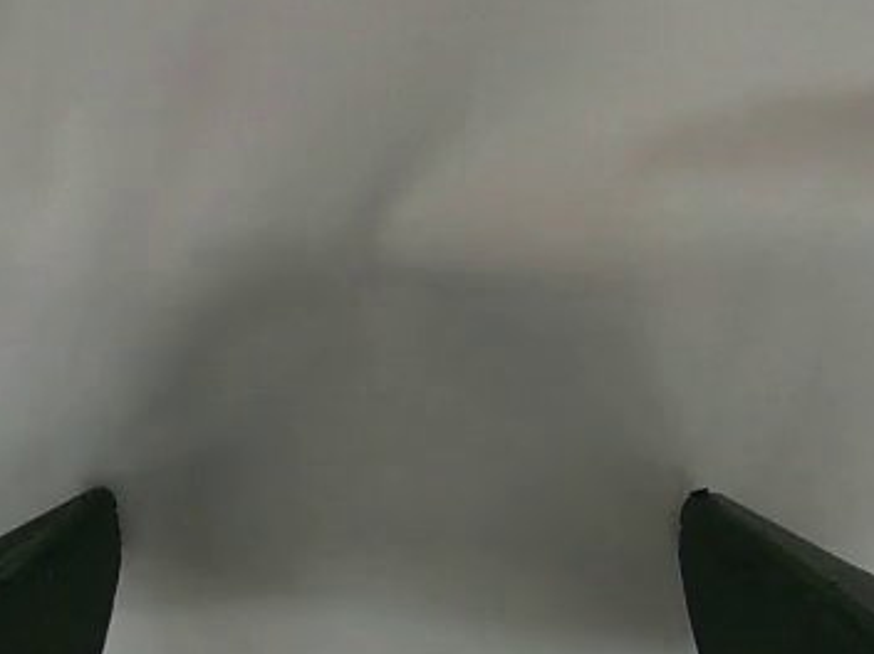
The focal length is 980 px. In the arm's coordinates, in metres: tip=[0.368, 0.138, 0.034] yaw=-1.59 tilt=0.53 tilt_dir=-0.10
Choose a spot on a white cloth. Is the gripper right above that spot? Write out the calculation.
White cloth: at (404, 187)
Spot straight below the gripper: (392, 460)
Error right in the picture ≈ 0.002 m
Error up in the picture ≈ 0.047 m
Picture right, in the arm's axes = (cos(yaw), sin(yaw)) = (cos(-1.59), sin(-1.59)) = (-0.019, -1.000)
Picture up, in the arm's axes = (-sin(yaw), cos(yaw)) = (1.000, -0.019)
Move = error right * picture right + error up * picture up = 0.002 * (-0.019, -1.000) + 0.047 * (1.000, -0.019) = (0.047, -0.003) m
Target = tip + move = (0.368, 0.138) + (0.047, -0.003) = (0.415, 0.135) m
Distance to move = sqrt(0.047^2 + (-0.003)^2) = 0.047 m
Lined up (within 0.02 m)? 0.047 >= 0.02, so no
